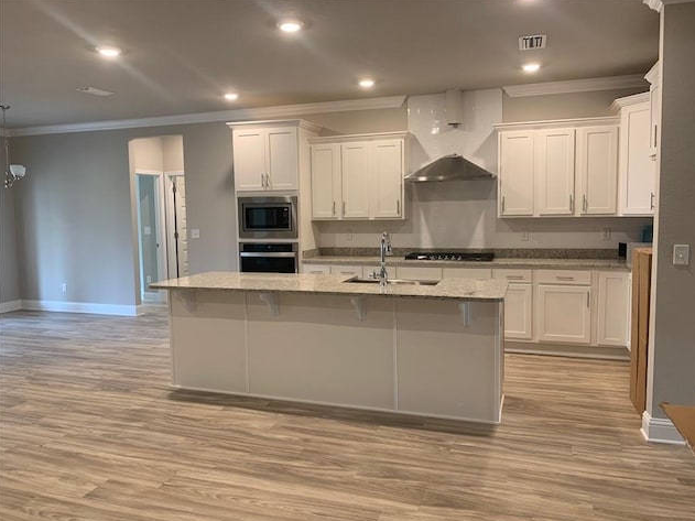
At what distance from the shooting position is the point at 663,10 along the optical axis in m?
3.09

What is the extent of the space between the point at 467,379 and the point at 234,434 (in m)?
1.59

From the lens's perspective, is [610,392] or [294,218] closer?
[610,392]

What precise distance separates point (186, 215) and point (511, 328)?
14.5 feet

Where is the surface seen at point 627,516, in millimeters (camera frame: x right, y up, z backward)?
(1307, -1194, -2484)

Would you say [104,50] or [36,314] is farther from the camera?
[36,314]

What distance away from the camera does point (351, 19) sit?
11.4 feet

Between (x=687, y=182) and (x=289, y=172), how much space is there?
393 cm

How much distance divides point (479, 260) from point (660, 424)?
2.51 meters

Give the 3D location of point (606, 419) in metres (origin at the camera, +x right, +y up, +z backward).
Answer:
(1.77, -1.09, -3.64)

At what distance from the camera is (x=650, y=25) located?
370 centimetres

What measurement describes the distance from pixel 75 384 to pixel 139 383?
1.81 ft

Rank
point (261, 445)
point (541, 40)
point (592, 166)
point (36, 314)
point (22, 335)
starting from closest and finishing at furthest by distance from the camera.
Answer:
point (261, 445), point (541, 40), point (592, 166), point (22, 335), point (36, 314)

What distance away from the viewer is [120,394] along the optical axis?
4.30 meters

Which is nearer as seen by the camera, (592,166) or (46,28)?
(46,28)

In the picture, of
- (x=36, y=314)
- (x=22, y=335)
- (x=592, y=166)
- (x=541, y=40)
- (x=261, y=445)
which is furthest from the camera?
(x=36, y=314)

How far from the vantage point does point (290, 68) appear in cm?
468

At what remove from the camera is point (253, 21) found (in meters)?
3.48

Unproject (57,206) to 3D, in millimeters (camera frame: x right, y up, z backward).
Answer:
(-4300, 801, -7915)

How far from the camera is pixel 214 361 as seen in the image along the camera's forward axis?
4262mm

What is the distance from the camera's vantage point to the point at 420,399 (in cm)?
370

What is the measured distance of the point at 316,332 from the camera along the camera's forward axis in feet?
12.9

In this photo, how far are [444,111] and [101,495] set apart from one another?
4796 millimetres
